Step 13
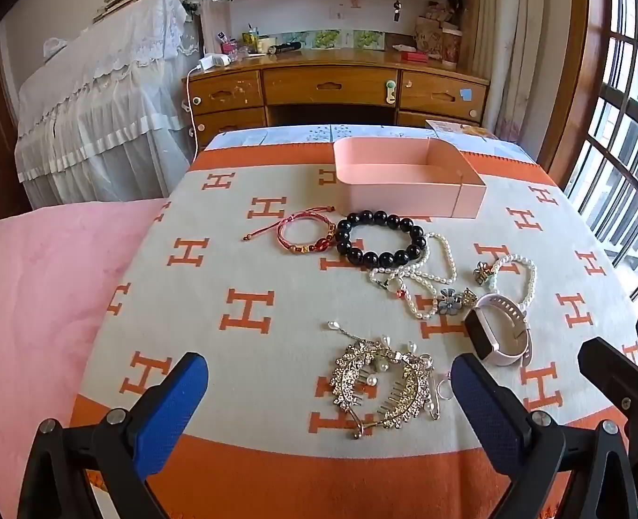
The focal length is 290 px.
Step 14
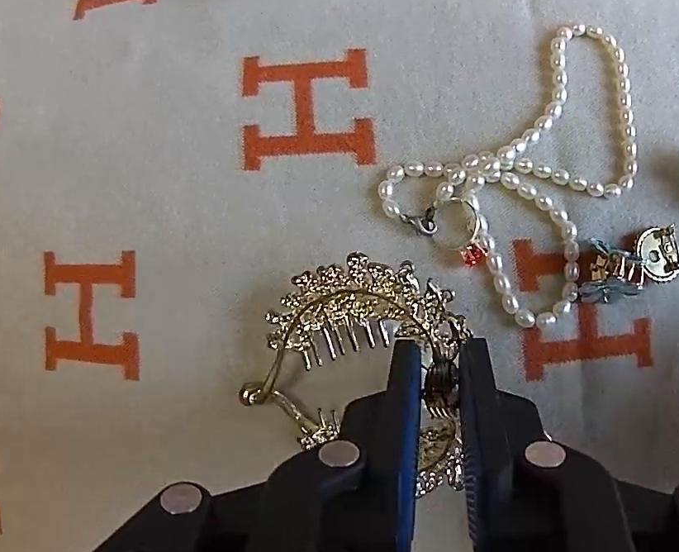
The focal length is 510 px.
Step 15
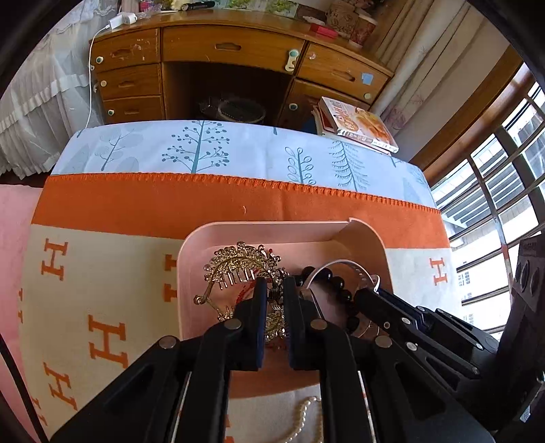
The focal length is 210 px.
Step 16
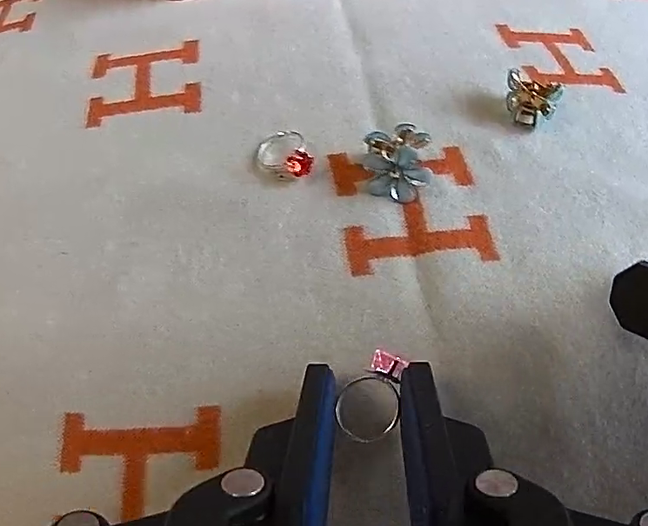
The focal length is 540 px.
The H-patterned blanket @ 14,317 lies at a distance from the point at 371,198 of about 11.9cm.
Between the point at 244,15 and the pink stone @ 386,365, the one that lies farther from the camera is the point at 244,15.
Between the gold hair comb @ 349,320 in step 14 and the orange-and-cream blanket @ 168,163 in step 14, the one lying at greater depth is the orange-and-cream blanket.
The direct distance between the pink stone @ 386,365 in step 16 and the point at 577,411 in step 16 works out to 5.5cm.
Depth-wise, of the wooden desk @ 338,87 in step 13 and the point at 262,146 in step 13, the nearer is the point at 262,146 in step 13.
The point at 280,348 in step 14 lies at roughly 15.8cm from the camera.
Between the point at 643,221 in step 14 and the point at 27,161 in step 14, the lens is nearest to the point at 643,221 in step 14.
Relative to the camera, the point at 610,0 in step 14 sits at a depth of 15.9cm.
